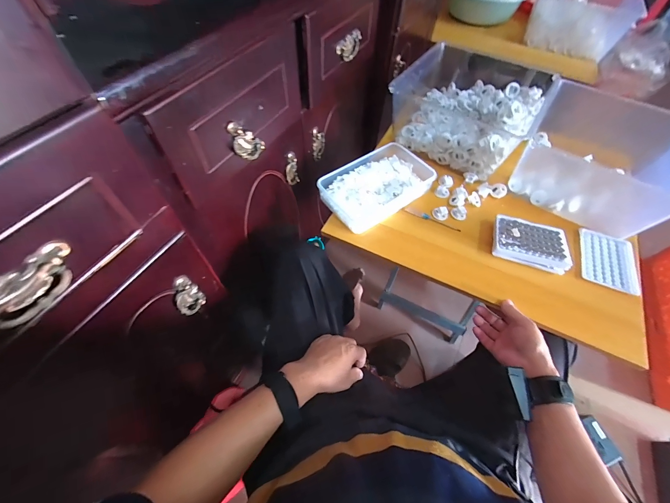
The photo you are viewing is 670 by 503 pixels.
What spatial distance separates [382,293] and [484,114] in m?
0.587

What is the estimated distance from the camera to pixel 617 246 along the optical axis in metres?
0.581

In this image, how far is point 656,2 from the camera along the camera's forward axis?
48.98 inches

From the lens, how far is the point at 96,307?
0.318m

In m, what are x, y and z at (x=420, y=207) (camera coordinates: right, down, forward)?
(0.187, -0.096, 0.637)

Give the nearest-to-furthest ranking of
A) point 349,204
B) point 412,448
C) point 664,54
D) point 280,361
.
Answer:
point 412,448 < point 280,361 < point 349,204 < point 664,54

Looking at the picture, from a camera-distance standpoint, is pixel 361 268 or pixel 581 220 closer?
pixel 581 220

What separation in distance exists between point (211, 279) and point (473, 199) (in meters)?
0.553

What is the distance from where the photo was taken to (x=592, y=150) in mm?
726

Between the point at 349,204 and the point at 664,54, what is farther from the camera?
the point at 664,54

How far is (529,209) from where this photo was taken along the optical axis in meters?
0.644

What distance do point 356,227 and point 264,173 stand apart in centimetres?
21.1

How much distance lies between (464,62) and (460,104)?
686 millimetres

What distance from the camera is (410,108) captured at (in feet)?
2.581

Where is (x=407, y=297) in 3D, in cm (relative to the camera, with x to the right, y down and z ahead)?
(24.0, 15.3, 97.0)

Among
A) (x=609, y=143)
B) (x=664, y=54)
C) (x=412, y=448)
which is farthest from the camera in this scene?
(x=664, y=54)

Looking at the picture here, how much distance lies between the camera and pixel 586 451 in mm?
358

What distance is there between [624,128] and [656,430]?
61.8 cm

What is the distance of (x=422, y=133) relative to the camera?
0.698 metres

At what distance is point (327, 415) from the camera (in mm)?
442

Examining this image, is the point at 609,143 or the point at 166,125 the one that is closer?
the point at 166,125

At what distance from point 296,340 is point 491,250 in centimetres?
41.5

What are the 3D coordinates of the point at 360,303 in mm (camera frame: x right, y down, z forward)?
(88, 177, 992)
